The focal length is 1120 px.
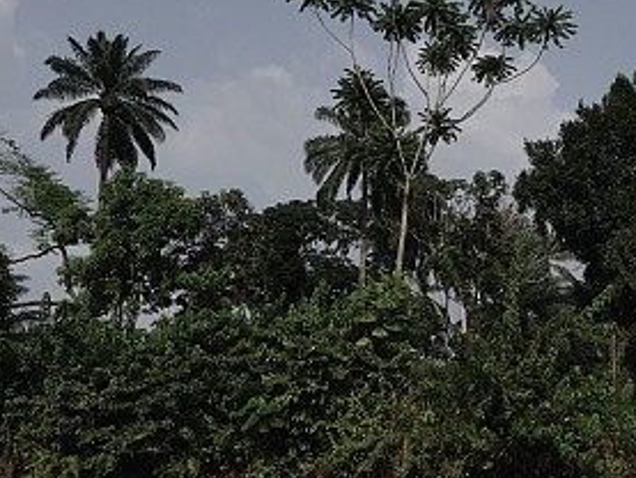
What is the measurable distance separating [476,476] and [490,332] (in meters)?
2.57

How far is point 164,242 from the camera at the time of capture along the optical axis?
2777 cm

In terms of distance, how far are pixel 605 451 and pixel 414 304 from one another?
4.32 metres

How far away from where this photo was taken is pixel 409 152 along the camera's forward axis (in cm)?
2955

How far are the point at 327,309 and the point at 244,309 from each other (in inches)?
60.7

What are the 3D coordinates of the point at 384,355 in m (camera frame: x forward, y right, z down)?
(20.07, 1.21, 2.09)

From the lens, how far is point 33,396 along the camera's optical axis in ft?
69.0

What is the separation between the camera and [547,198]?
30.7 m

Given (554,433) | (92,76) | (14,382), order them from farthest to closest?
(92,76) → (14,382) → (554,433)

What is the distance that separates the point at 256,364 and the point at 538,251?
5756mm

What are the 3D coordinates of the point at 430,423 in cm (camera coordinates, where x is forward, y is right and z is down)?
(1854, 189, 309)

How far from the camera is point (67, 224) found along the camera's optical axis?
27.2m

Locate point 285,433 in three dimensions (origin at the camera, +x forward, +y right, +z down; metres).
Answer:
(19.60, -0.55, 3.41)

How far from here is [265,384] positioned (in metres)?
19.6

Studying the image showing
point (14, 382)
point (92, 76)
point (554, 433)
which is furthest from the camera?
point (92, 76)

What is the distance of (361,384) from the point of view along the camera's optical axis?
1965 centimetres

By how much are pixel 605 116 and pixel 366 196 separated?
930cm

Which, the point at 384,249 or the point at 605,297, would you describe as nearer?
the point at 605,297

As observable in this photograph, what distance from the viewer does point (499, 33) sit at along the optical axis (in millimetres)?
27505

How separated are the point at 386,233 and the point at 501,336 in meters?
17.8

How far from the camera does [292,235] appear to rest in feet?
120

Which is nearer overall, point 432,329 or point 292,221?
point 432,329
